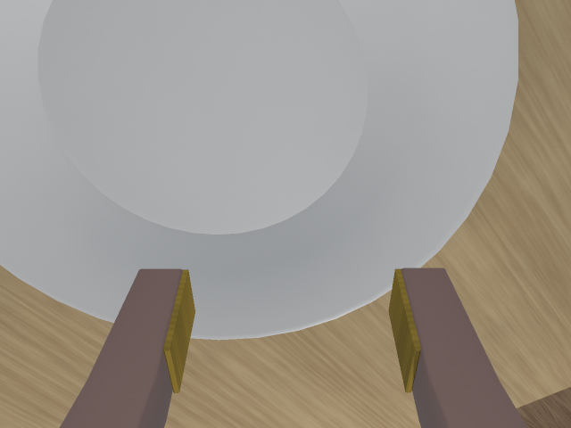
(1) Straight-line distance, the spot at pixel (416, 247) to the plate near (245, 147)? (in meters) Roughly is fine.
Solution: 0.07 m
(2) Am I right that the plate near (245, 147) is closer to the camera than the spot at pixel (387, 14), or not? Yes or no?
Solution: no
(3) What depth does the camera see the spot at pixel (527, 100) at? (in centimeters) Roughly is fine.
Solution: 18 cm
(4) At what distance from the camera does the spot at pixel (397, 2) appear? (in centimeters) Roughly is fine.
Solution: 15 cm
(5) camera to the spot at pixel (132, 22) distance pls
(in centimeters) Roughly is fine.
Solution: 16 cm
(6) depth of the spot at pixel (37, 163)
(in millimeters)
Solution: 182 mm
